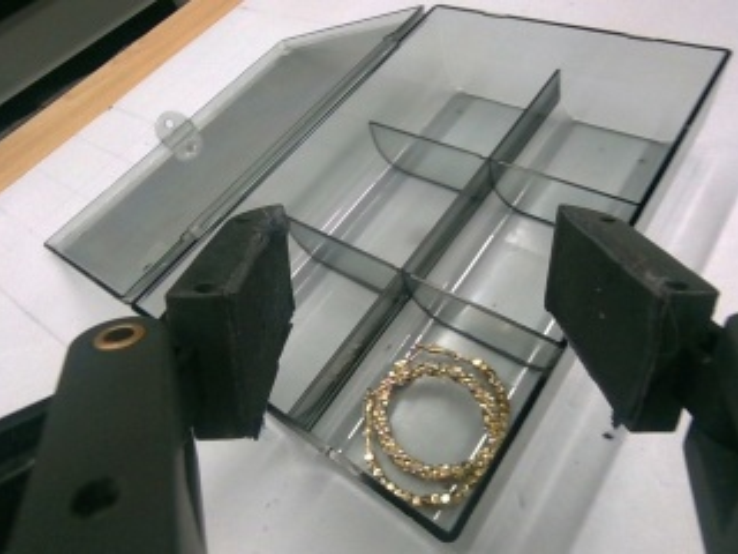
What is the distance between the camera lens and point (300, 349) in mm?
188

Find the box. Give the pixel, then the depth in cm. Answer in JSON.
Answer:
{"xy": [644, 128], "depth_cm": 20.7}

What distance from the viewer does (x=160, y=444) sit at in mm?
56

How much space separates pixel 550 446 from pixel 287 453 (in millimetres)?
85

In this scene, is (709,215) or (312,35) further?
(312,35)

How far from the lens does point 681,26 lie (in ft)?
0.808

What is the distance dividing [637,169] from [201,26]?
1.168 feet

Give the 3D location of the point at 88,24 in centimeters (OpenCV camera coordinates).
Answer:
(-78.6, -71.0, 143.1)

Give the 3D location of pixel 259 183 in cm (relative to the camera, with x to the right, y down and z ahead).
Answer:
(-4.0, -3.4, 18.4)

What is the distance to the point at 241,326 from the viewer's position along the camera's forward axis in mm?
77

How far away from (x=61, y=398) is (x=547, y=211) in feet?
0.585

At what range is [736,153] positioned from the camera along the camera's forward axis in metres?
0.194

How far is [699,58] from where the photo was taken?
170 mm

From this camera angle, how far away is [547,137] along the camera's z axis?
8.66 inches

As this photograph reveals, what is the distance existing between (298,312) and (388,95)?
0.105 meters

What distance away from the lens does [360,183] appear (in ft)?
0.745

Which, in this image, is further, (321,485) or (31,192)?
(31,192)
